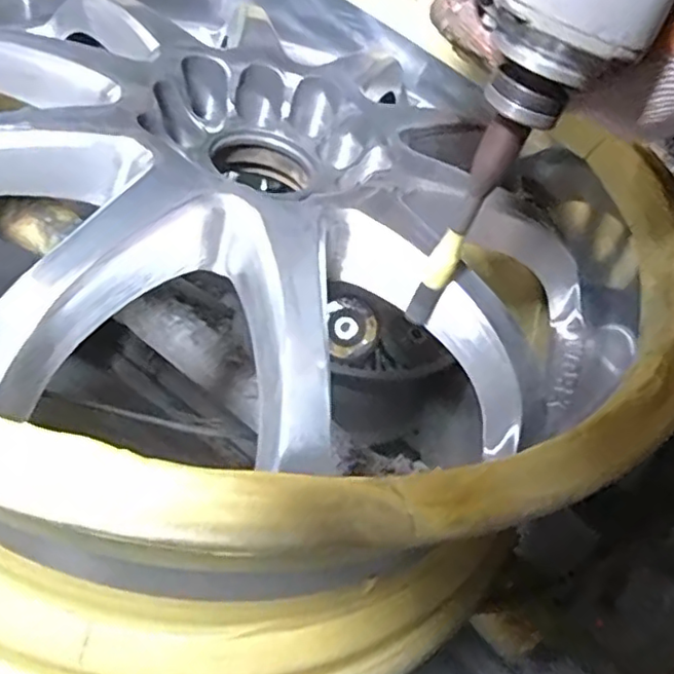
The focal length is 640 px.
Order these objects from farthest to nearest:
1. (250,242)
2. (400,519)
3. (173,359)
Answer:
1. (173,359)
2. (250,242)
3. (400,519)

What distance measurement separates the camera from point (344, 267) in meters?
0.32

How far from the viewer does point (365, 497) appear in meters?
0.19

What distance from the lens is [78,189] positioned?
30.8cm

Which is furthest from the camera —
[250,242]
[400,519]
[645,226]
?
[645,226]

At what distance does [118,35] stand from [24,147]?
6.65 inches

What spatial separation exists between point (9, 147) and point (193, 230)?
8.7cm

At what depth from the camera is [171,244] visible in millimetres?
286

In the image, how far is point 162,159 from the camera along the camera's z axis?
299 millimetres

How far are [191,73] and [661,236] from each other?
286 millimetres

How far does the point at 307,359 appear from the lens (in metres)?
0.26

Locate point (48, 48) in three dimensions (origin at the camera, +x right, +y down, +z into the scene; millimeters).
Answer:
(-152, -153, 340)

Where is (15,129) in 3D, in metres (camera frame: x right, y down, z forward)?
(-0.142, -0.092, 0.288)

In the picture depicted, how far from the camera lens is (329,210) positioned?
0.31 metres

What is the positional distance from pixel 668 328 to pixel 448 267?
106mm

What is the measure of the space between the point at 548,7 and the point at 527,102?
0.04 m

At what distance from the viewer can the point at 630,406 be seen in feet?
0.79

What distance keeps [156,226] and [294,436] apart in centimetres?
10.8

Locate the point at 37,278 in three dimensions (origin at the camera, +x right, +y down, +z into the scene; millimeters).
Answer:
(-112, -22, 246)

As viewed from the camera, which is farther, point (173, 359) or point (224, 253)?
point (173, 359)

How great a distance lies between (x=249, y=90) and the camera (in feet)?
1.32

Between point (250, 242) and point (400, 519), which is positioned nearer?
point (400, 519)

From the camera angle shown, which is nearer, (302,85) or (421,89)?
(302,85)
